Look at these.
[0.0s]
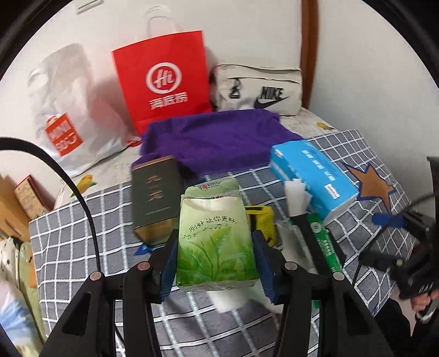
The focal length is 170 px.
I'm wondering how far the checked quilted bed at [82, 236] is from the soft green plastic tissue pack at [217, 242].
Best guess: 11.1 inches.
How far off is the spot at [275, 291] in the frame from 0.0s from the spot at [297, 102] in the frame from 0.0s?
That's roughly 23.4 inches.
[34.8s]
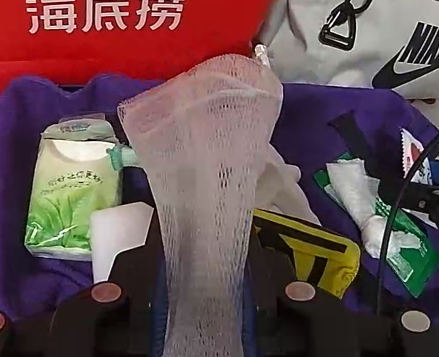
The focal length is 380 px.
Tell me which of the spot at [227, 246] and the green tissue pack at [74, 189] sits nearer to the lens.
It's the spot at [227, 246].
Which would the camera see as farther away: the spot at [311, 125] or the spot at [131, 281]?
The spot at [311, 125] is more distant.
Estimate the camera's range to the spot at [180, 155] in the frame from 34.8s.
4.0 inches from the camera.
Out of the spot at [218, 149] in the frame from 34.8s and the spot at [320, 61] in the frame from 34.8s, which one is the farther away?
Looks like the spot at [320, 61] in the frame from 34.8s.
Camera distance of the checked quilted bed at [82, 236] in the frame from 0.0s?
9.0 inches or so.
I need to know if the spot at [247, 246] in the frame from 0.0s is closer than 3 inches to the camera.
no
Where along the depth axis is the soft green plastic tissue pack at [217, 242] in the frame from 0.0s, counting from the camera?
The soft green plastic tissue pack at [217, 242] in the frame from 0.0s sits about 3.9 inches away.
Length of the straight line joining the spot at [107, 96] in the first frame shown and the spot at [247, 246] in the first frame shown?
Approximately 22.2 inches.
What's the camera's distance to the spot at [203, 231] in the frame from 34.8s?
Depth: 3.8 inches.
